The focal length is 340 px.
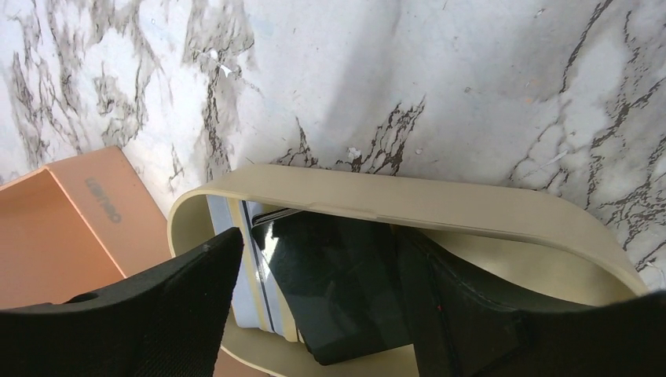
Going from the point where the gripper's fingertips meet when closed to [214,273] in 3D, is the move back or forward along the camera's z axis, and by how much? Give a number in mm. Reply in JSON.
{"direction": "back", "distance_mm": 36}

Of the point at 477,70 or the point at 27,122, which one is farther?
the point at 27,122

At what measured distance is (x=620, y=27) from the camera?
10.1 cm

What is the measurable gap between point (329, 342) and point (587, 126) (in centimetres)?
13.8

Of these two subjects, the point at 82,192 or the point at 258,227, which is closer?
the point at 258,227

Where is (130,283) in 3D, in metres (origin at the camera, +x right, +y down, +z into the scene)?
(-0.052, 0.023, 0.085)

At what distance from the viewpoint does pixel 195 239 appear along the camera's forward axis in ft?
0.573

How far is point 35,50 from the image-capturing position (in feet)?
0.725

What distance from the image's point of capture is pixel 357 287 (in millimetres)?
150

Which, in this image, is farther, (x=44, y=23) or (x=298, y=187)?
(x=44, y=23)

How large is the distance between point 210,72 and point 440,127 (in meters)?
0.115

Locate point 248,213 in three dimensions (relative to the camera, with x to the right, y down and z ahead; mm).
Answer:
(-38, 9, 149)

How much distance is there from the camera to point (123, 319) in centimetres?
6.5

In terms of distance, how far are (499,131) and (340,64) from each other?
6.8 centimetres

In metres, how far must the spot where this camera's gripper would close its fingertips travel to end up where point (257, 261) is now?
0.033

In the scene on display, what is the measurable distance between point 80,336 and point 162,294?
0.026 m

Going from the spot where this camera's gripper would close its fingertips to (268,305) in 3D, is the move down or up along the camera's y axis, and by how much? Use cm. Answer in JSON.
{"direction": "down", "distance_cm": 3.8}

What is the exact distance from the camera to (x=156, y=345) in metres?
0.077

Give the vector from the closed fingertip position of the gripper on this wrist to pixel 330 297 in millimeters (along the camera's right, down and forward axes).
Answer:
(5, 29, 5)

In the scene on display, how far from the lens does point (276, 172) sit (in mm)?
154

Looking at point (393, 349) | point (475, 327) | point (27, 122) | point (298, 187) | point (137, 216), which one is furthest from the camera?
point (27, 122)

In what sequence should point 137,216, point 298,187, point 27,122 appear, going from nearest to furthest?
point 298,187 → point 137,216 → point 27,122

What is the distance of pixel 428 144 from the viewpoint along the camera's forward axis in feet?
0.452

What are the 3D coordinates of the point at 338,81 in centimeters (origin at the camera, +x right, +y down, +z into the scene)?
(0.1, -4.7, 14.3)

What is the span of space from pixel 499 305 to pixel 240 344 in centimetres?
15.4

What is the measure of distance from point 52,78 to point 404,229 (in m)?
0.252

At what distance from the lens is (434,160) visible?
0.459ft
